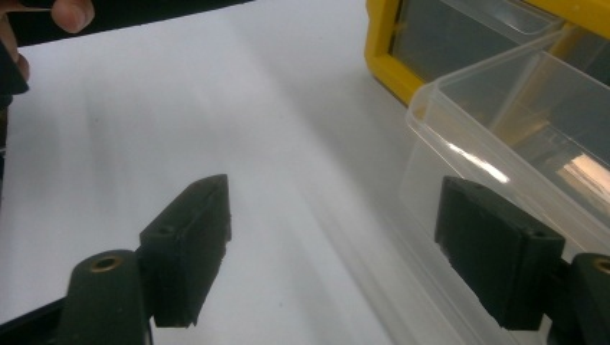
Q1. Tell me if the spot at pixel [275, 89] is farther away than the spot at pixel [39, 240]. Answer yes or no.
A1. yes

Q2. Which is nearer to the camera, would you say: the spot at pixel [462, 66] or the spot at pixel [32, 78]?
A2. the spot at pixel [462, 66]

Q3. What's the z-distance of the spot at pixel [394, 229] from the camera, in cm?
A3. approx. 20.2 cm

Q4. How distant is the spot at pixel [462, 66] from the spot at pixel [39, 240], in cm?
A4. approx. 30.2 cm

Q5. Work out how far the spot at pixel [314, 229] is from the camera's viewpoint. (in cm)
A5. approx. 20.2 cm

